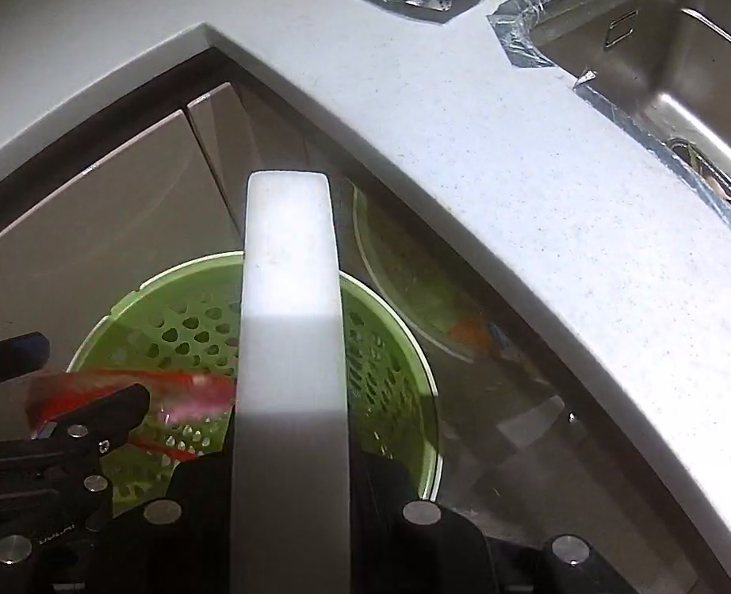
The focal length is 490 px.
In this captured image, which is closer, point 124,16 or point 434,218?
point 434,218

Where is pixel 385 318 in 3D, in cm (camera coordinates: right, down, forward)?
(1.3, 1.4, 31.6)

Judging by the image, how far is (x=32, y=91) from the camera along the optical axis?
226 millimetres

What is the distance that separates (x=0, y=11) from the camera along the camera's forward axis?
1.053 feet

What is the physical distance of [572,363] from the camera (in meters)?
0.150

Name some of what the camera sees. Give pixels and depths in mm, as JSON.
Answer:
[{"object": "table", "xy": [449, 93], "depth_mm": 194}]

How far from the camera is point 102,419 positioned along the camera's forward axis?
14.5 centimetres

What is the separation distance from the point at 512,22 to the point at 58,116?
25.1 cm

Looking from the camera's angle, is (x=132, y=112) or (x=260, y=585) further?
(x=132, y=112)

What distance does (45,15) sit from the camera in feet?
0.937

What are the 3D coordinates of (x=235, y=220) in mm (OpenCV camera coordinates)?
(-108, -65, 399)

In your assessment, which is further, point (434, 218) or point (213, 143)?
point (213, 143)

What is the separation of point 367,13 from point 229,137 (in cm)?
14.4

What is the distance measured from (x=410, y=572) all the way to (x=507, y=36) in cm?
23.4

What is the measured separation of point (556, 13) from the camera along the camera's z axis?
0.787ft

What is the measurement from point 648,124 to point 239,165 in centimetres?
43.1

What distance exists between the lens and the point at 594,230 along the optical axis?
6.25 inches

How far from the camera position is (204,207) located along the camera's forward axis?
36.2 cm
